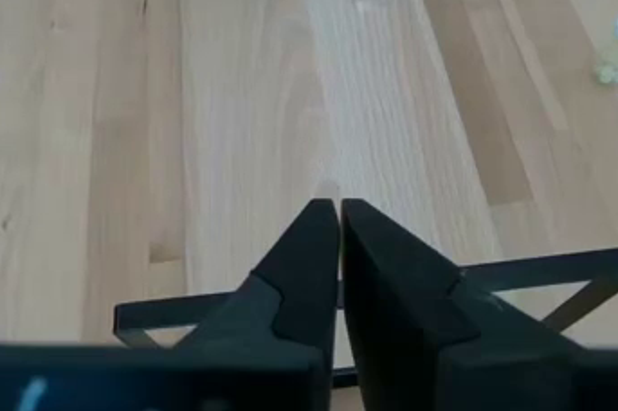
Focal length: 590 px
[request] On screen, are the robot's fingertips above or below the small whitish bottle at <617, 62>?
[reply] Below
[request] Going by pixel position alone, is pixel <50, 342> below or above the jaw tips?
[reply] Below
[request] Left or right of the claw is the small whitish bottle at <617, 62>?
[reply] Right
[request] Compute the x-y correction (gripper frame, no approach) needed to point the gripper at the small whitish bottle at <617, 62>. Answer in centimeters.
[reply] 25.3 centimeters to the right; 5.5 centimeters down
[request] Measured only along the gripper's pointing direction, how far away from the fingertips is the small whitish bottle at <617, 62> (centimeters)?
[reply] 34.7 centimeters
